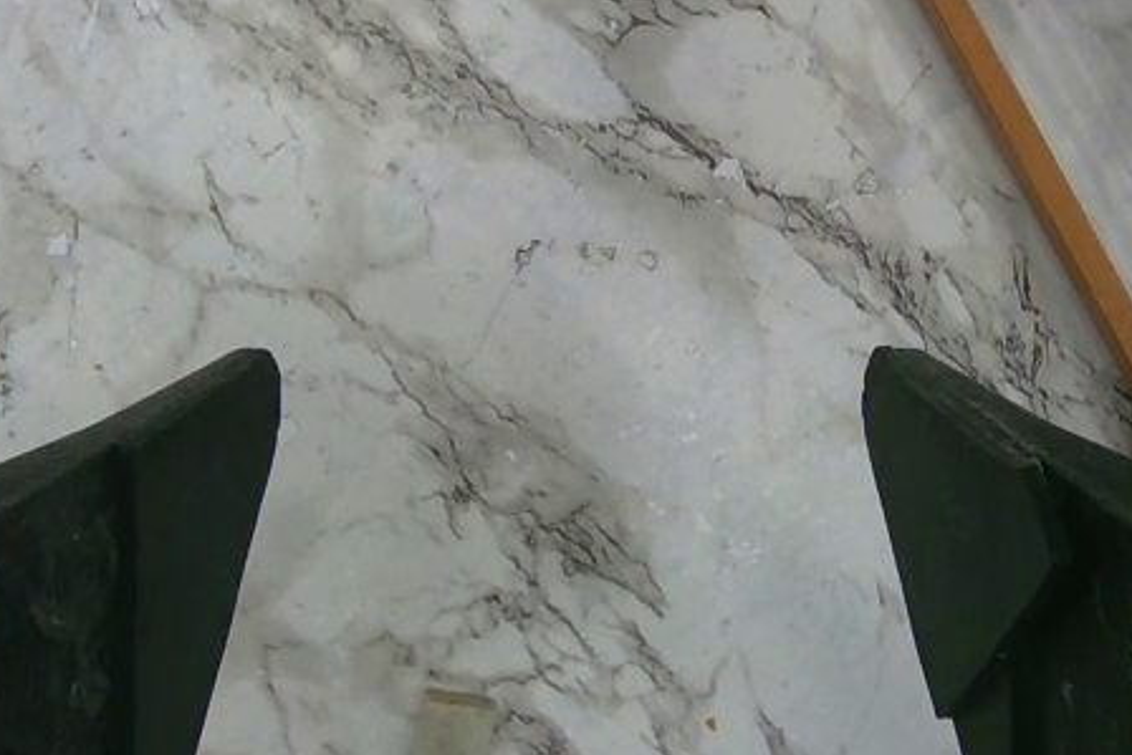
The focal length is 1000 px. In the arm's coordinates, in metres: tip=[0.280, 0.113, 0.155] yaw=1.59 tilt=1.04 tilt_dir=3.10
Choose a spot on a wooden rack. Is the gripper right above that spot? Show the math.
Wooden rack: at (991, 114)
Where the gripper would land: (534, 383)
Offset right in the image: about 0.131 m
Offset up in the image: about 0.076 m
Image right, in the arm's axes = (cos(yaw), sin(yaw)) = (cos(1.59), sin(1.59)) = (-0.019, 1.000)
Image up, in the arm's axes = (-sin(yaw), cos(yaw)) = (-1.000, -0.019)
Move = offset right * image right + offset up * image up = 0.131 * (-0.019, 1.000) + 0.076 * (-1.000, -0.019) = (-0.078, 0.130) m
Goal = tip + move = (0.280, 0.113) + (-0.078, 0.130) = (0.202, 0.243) m
Distance to move = sqrt((-0.078)^2 + 0.130^2) = 0.152 m
Lined up (within 0.02 m)? 0.152 >= 0.02, so no
